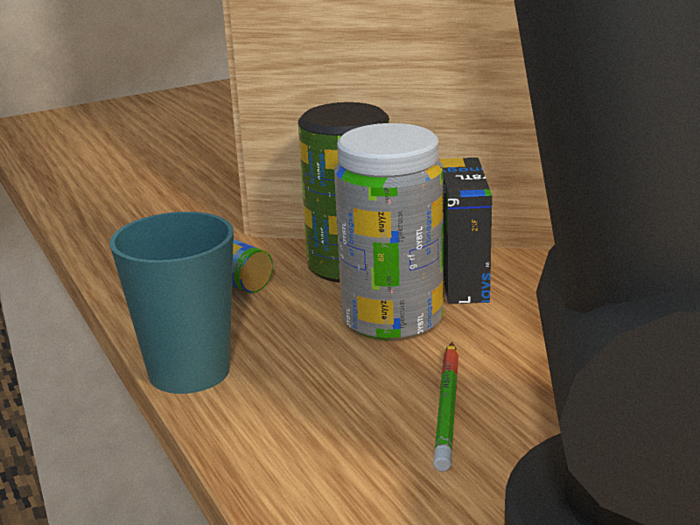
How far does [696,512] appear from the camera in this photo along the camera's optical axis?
40.9cm

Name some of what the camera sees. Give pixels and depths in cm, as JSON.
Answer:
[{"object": "cup", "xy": [178, 296], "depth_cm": 59.8}, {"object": "jar", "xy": [389, 230], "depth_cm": 64.2}]

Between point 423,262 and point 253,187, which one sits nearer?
point 423,262

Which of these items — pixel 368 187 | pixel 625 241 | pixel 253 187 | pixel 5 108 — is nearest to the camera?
pixel 625 241

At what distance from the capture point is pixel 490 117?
76.4 centimetres

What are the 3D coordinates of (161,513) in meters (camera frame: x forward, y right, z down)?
(1.494, -0.276, 0.367)

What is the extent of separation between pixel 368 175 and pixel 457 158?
0.464 ft

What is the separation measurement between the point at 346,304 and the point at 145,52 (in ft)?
2.158

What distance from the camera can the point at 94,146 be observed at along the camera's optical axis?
107.2 cm

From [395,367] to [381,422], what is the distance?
6.2cm

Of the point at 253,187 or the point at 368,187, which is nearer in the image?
the point at 368,187

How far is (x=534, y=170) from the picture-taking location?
775 millimetres

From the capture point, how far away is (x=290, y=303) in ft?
2.423

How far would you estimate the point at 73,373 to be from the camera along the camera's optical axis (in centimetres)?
134.3

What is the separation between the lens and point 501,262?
30.85 inches

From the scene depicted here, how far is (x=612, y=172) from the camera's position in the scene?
370 millimetres

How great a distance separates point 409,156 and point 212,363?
0.176 metres

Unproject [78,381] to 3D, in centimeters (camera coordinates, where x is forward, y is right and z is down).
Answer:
(135.1, -35.9, 15.8)
